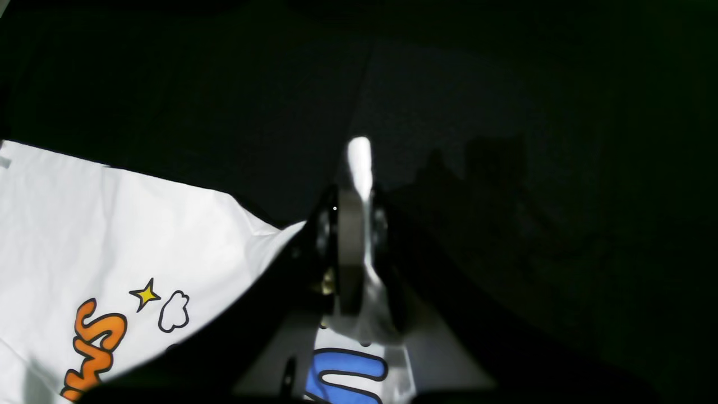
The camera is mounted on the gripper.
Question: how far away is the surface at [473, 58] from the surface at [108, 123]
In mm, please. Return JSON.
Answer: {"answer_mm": 378}

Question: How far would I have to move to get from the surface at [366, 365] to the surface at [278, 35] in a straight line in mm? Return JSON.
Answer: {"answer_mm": 326}

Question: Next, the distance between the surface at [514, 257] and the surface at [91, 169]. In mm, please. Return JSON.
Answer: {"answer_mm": 416}

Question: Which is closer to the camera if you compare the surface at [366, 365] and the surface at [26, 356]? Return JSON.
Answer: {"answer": "surface at [366, 365]"}

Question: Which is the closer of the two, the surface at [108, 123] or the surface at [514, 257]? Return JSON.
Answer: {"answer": "surface at [514, 257]"}

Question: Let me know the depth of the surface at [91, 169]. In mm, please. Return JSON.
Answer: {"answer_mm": 313}

